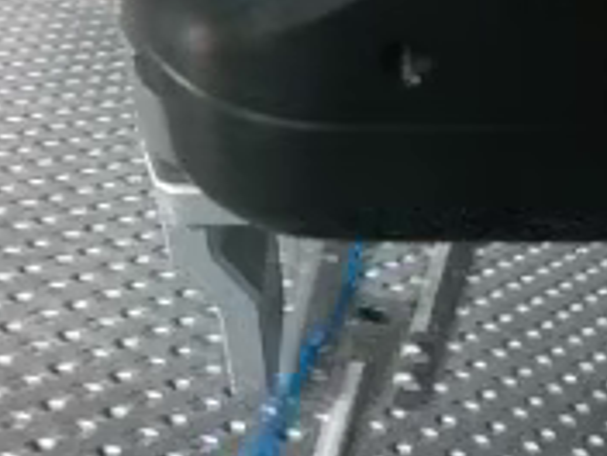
Input: What's the range from the camera to pixel [118, 443]?
Output: 33.8 centimetres from the camera.
Input: What's the range from the camera to pixel [63, 409]?
Output: 34.8 centimetres from the camera.
Input: What's the range from the camera to pixel [105, 119]?
Output: 55.1 centimetres from the camera.
Input: What's the range from the camera to pixel [8, 243]?
Output: 42.9 centimetres from the camera.
Input: What's the range from the camera to pixel [53, 402]?
Output: 35.2 centimetres from the camera.
